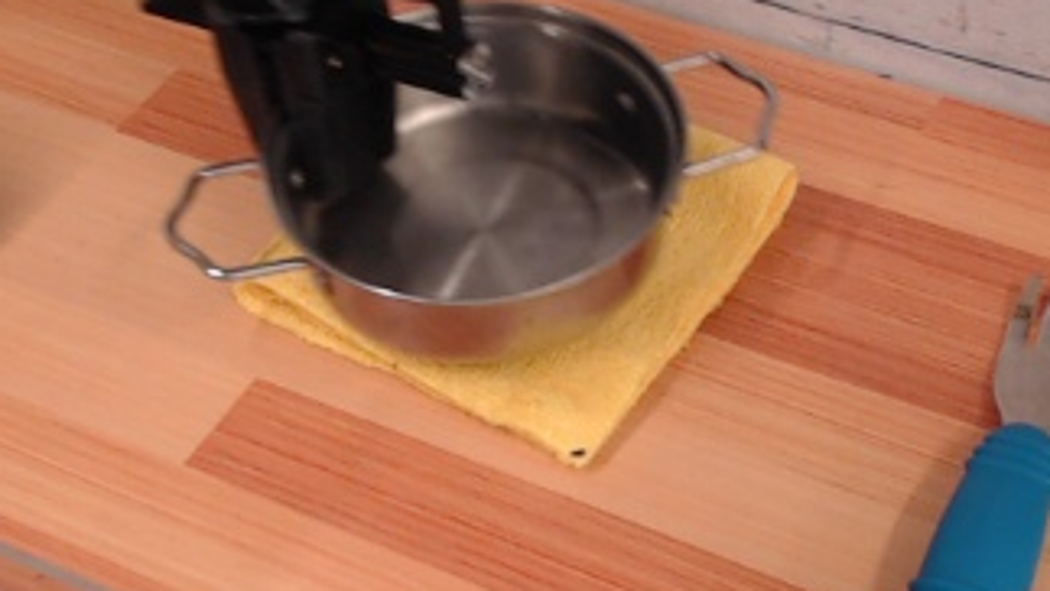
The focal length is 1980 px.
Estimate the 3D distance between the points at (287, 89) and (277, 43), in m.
0.03
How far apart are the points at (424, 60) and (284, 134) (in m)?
0.06
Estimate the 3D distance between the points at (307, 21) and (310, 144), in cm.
3.3
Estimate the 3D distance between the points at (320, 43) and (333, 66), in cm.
0.7
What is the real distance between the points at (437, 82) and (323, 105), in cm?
3.1
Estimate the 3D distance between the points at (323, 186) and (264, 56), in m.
0.03
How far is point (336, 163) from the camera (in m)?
0.47
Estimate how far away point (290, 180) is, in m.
0.49
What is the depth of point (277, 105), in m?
0.48
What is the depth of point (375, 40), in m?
0.45
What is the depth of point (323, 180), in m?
0.48
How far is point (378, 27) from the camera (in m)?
0.46
